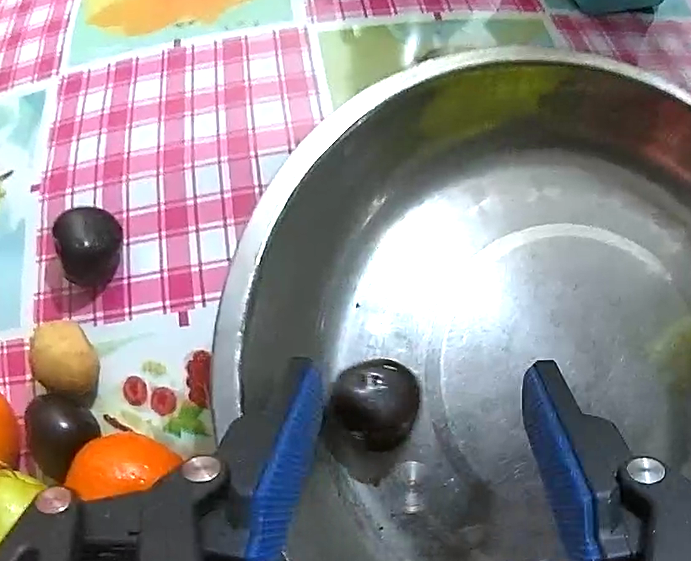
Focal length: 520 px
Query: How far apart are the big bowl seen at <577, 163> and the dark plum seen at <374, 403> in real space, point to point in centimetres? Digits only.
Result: 12.7
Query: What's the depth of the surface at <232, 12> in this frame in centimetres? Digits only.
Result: 22.0
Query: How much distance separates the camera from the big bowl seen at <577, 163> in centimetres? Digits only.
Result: 18.9
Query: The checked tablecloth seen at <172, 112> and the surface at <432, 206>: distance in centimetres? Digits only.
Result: 11.4
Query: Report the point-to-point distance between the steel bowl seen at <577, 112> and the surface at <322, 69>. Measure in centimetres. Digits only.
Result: 10.8
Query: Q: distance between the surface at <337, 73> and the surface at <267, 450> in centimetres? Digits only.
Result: 16.9
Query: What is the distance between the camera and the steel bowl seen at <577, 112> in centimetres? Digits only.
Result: 18.1
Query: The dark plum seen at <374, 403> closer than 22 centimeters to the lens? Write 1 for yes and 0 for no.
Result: 1
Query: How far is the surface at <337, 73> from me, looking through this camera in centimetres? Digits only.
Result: 20.8
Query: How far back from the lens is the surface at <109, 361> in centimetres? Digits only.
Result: 16.5
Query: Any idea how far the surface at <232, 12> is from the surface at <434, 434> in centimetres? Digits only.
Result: 20.4
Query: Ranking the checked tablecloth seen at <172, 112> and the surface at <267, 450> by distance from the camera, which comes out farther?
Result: checked tablecloth seen at <172, 112>
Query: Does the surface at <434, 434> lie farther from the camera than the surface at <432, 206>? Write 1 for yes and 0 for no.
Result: 0
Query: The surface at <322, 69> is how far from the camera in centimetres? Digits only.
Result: 20.9
